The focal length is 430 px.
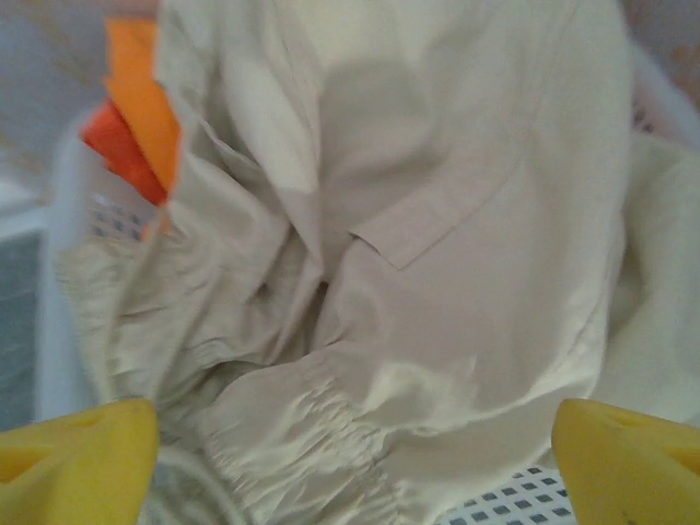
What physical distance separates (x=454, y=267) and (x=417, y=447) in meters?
0.067

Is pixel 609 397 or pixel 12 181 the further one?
pixel 12 181

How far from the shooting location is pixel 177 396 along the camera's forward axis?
0.164 meters

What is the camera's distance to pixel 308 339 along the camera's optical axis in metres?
0.174

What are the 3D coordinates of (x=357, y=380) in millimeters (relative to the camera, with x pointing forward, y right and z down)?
(140, 1, 40)

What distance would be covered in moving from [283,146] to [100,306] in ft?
0.330

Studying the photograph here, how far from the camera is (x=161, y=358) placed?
6.28 inches

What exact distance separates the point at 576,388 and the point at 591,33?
0.145m

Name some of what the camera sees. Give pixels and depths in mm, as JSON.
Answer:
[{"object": "gathered waistband", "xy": [295, 438], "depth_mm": 136}]

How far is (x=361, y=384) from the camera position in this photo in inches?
5.49

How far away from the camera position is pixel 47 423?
0.078 metres

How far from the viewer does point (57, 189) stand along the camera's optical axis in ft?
0.701

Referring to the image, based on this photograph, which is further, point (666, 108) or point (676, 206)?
point (666, 108)

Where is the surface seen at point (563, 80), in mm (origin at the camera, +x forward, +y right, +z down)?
(179, 89, -76)

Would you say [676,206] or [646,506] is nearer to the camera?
[646,506]

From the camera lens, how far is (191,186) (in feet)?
0.588

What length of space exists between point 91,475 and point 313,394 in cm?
7.5

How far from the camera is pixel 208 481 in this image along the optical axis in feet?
0.461
